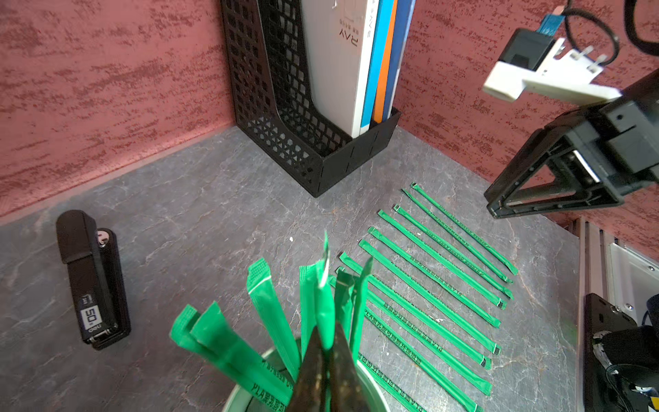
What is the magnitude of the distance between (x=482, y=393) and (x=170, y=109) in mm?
632

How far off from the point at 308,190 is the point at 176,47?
12.05 inches

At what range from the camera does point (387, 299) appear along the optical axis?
0.345 metres

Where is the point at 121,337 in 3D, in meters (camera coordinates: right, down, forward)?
(-0.230, 0.140, 0.259)

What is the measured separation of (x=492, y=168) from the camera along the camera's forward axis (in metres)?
0.611

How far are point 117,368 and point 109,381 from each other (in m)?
0.011

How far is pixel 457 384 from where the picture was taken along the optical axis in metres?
0.295

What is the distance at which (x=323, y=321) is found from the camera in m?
0.083

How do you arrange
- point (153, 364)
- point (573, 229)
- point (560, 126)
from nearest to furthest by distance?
point (560, 126) < point (153, 364) < point (573, 229)

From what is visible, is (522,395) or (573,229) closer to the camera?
(522,395)

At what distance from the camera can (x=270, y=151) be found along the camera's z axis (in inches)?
18.49

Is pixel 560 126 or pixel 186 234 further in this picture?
pixel 186 234

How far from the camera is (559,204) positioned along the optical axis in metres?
0.192

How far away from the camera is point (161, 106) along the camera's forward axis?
41.0 centimetres

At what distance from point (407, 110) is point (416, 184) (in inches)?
10.94

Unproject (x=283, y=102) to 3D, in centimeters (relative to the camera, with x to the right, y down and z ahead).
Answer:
(-9.7, -21.1, 51.3)

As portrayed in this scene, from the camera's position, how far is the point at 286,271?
0.342 meters

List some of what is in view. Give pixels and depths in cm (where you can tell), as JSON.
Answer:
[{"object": "black mesh file rack", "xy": [285, 142]}, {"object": "black stapler", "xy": [93, 278], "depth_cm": 25.2}]
